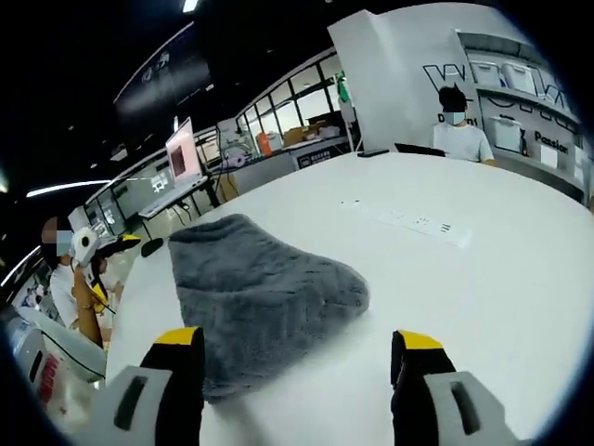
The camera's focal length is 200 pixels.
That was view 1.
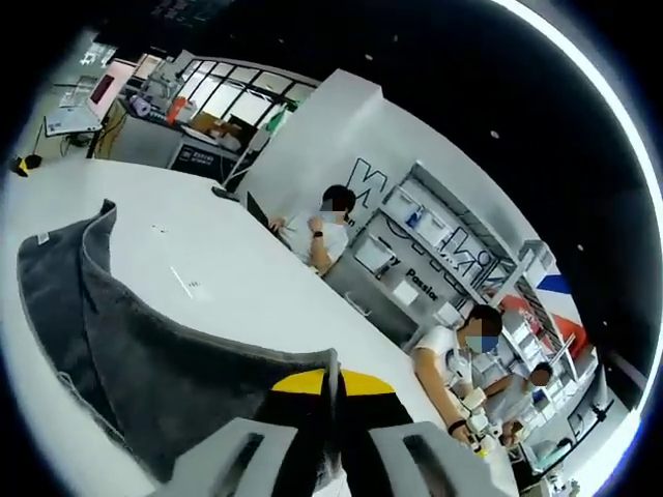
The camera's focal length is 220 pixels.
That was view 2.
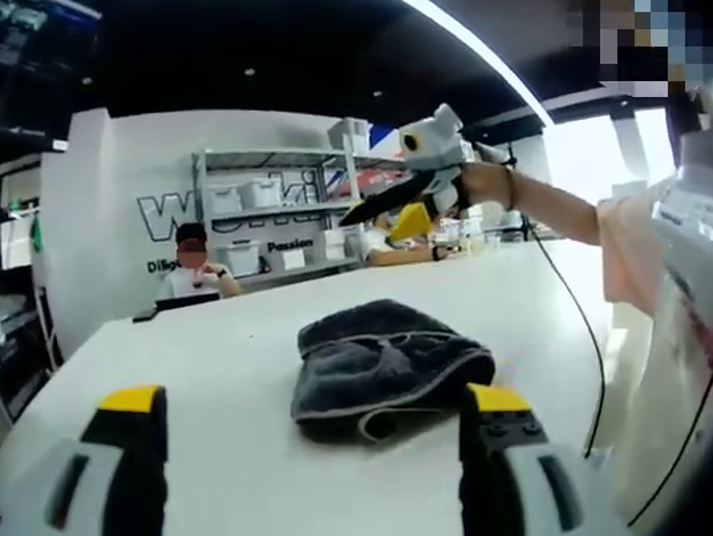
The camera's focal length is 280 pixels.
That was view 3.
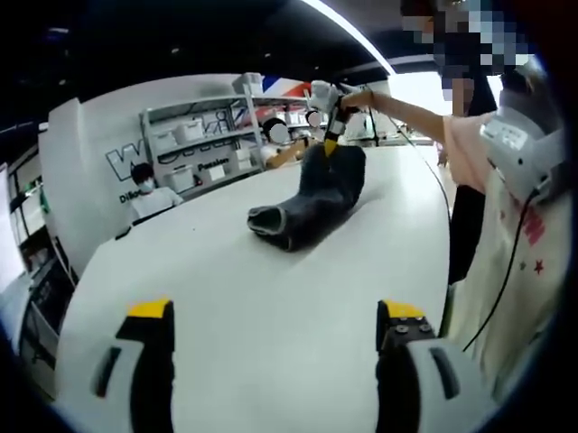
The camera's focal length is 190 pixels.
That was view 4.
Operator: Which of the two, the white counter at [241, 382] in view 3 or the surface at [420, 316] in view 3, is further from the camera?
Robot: The white counter at [241, 382] in view 3.
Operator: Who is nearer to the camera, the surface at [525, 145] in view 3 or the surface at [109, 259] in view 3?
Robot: The surface at [109, 259] in view 3.
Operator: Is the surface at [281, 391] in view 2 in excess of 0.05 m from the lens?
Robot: Yes.
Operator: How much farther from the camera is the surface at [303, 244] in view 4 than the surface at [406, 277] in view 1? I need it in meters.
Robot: 0.14 m.
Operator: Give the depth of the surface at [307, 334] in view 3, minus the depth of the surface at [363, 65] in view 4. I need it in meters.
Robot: -3.21 m.
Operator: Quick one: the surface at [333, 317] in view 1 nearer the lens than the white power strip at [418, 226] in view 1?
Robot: Yes.
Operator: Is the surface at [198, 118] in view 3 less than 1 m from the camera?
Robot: No.
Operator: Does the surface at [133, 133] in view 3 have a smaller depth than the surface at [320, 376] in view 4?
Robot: No.
